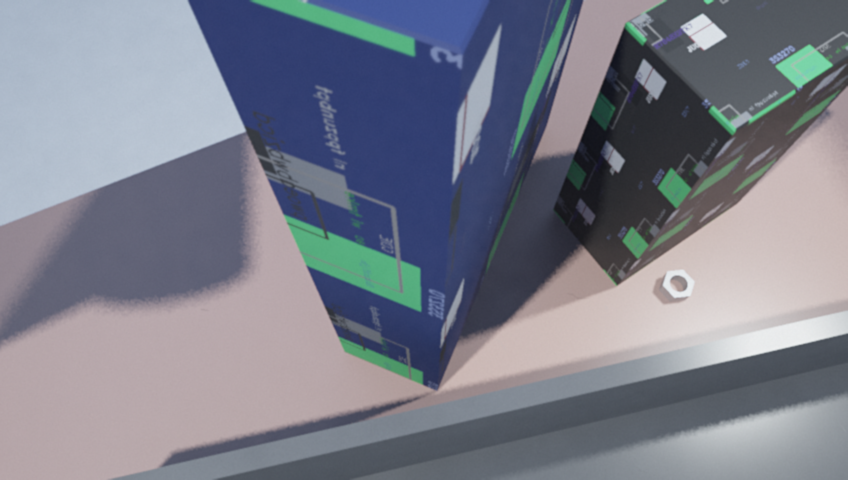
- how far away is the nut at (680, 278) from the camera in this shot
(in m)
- About 0.398 m.
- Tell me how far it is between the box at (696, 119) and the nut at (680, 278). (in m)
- Somewhere around 0.160 m.
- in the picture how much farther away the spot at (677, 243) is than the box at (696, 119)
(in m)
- Roughly 0.144 m farther from the camera.
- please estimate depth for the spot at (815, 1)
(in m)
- The spot at (815, 1) sits about 0.270 m away.
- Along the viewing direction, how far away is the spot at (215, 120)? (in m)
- 1.533 m.
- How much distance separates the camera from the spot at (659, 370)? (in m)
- Somewhere near 0.260 m.
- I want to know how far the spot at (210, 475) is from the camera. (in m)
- I'd estimate 0.245 m.
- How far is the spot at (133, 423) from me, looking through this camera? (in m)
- About 0.370 m.
